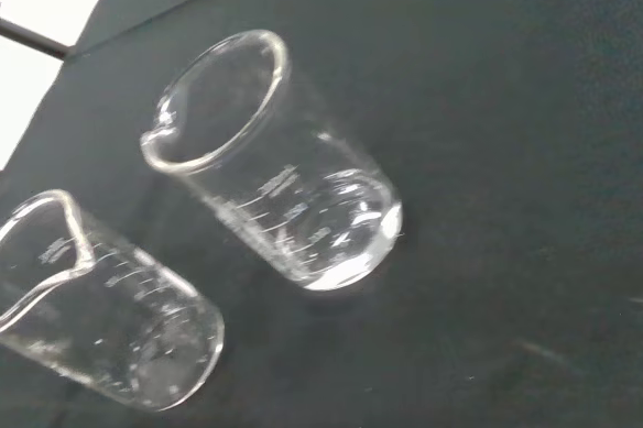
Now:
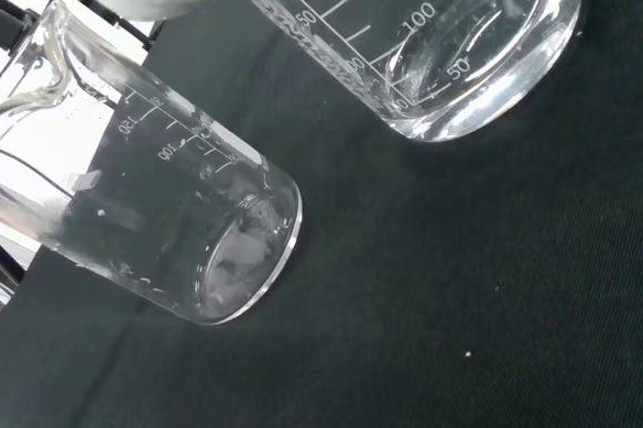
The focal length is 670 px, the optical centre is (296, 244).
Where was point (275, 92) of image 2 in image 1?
[178, 222]
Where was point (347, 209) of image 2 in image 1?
[256, 329]
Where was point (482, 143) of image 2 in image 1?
[348, 296]
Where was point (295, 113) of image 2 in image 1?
[200, 244]
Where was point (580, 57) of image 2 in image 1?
[402, 251]
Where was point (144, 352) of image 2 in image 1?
out of view
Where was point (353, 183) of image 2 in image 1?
[259, 310]
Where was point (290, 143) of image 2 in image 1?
[199, 269]
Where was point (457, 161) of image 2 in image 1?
[333, 305]
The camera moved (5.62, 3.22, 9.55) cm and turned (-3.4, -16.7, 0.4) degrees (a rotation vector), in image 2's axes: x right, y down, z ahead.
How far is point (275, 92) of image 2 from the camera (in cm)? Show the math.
Match in image 1: (178, 222)
Lens distortion: small
Corrected for the turn = (178, 222) rotated by (3.4, 16.7, -0.4) degrees = (375, 182)
Parallax in x = 375 - 275 = 100 px
Pixels from centre = 375 - 296 = 79 px
Depth = (focal length * move right - pixels from centre * move ahead) / parallax = (670 * 5.62 - 79 * 9.55) / 100 = (3765.4 - 754.45) / 100 = 3010.95 / 100 = 30.1 cm
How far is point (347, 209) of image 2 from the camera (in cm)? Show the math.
Match in image 1: (256, 329)
Lens distortion: small
Corrected for the turn = (256, 329) rotated by (3.4, 16.7, -0.4) degrees = (454, 290)
Parallax in x = 454 - 347 = 107 px
Pixels from centre = 454 - 296 = 158 px
Depth = (focal length * move right - pixels from centre * move ahead) / parallax = (670 * 5.62 - 158 * 9.55) / 107 = (3765.4 - 1508.9) / 107 = 2256.5 / 107 = 21.1 cm
